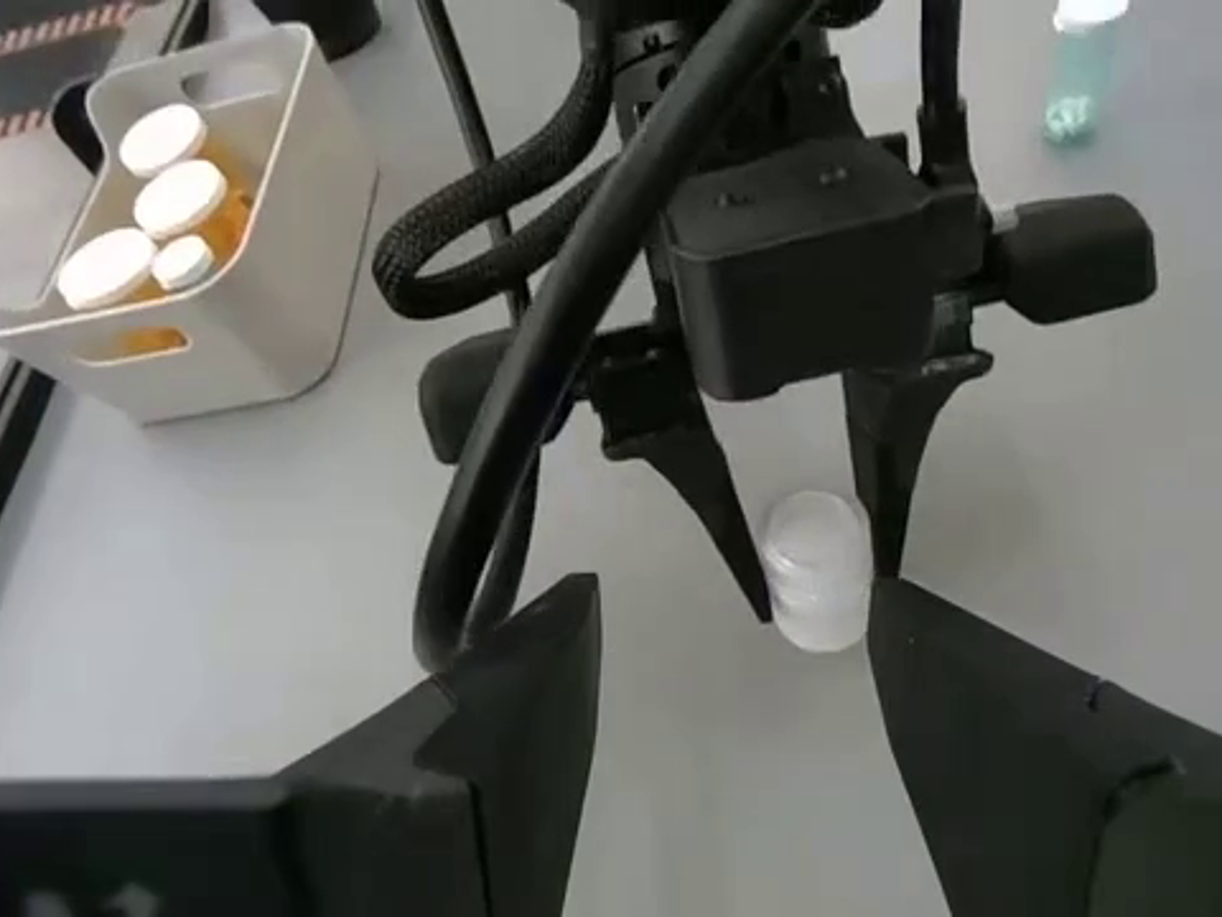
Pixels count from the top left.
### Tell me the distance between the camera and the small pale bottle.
I'd estimate 9.2 inches.

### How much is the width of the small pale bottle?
I'd put it at 1.2 inches.

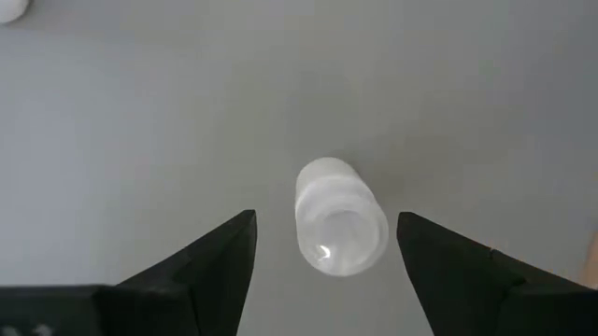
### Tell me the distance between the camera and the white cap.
I'd estimate 4.2 inches.

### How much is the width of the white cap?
I'd put it at 1.3 inches.

